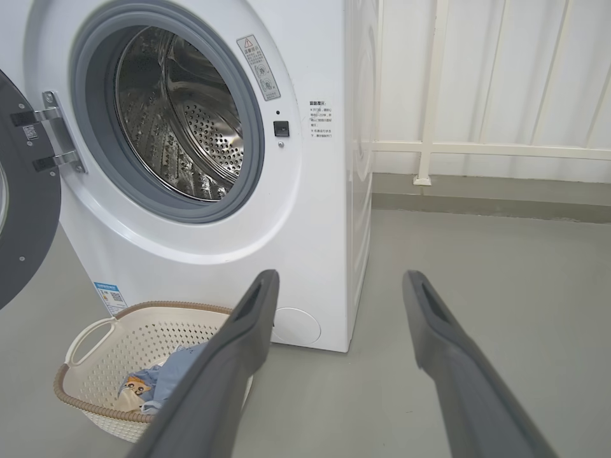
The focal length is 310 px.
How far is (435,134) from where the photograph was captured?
46.57 inches

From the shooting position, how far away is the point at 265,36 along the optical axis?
1.272 ft

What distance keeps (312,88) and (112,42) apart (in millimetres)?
312

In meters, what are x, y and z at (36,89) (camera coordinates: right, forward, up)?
(-0.426, 0.513, 0.221)

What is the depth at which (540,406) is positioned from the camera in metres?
0.506

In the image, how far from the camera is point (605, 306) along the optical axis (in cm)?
67.9

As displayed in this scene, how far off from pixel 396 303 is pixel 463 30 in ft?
3.056

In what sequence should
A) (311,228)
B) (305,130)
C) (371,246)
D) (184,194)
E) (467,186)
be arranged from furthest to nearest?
(467,186)
(371,246)
(184,194)
(311,228)
(305,130)

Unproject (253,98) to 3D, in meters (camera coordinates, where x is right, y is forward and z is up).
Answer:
(-0.071, 0.438, 0.179)

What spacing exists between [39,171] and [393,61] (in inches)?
41.46

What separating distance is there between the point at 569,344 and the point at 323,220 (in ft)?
1.933

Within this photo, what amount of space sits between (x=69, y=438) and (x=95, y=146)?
1.634ft

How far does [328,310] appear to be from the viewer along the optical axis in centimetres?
56.9

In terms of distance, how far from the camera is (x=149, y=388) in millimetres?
529

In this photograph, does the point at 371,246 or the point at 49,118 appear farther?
the point at 371,246

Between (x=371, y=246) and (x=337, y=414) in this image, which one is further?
(x=371, y=246)

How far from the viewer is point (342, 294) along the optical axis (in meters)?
0.544

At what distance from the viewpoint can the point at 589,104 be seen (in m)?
0.979

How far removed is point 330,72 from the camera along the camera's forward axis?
0.377 meters

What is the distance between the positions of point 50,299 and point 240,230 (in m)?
0.700

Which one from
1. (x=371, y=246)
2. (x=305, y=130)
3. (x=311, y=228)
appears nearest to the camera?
(x=305, y=130)

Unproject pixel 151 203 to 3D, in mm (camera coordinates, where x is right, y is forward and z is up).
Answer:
(-272, 580, 45)

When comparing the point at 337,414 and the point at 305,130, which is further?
the point at 337,414
